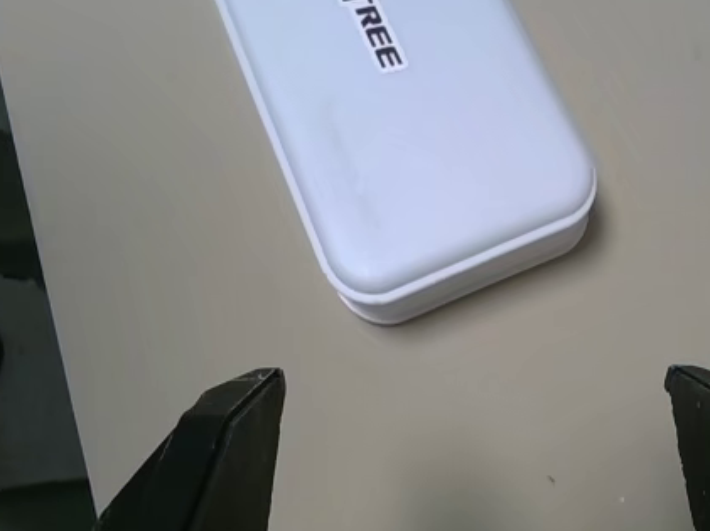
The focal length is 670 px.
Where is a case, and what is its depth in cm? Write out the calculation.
Location: (403, 117)
Edges: (274, 146), (529, 44)
Size in pixels = sqrt((529 - 274)^2 + (146 - 44)^2) = 275 px
Actual size: about 8.9 cm
Depth = focal length * actual size / size in pixels = 670 * 8.9 / 275 = 21.7 cm
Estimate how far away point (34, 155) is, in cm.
23.9
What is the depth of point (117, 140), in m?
0.237
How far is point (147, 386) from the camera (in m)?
0.212
